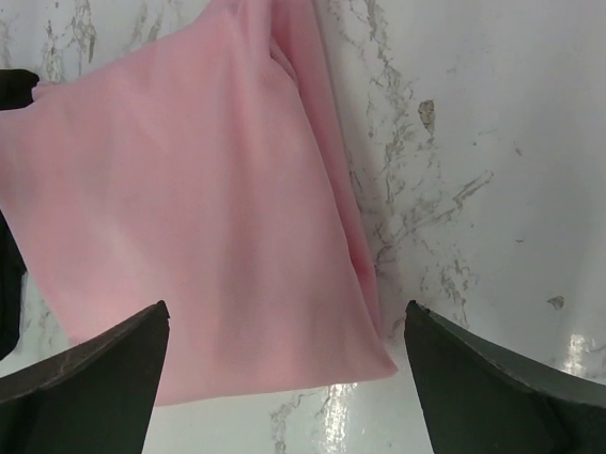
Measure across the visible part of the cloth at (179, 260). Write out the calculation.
Actual size: about 18.5 cm
Edges: (132, 54), (211, 396)
Size in pixels = sqrt((211 - 132)^2 + (396 - 54)^2) = 351 px
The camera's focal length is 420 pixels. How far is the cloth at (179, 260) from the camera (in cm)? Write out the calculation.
Distance = focal length * actual size / size in pixels = 420 * 18.5 / 351 = 22.1 cm
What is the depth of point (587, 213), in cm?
15.9
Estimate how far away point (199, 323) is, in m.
0.201
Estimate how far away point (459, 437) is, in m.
0.103
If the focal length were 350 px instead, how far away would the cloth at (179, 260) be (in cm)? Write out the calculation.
Distance = focal length * actual size / size in pixels = 350 * 18.5 / 351 = 18.4 cm
